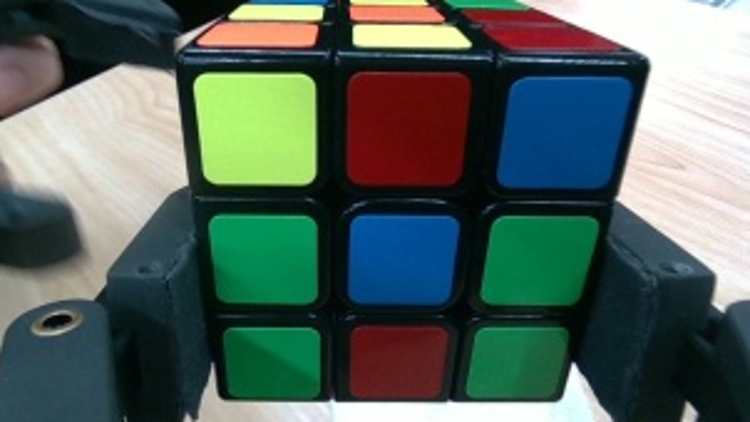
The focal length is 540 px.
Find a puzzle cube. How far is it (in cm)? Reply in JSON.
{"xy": [398, 234], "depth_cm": 7.5}
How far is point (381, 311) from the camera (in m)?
0.081
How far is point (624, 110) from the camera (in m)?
0.068
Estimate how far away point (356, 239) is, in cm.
7.6
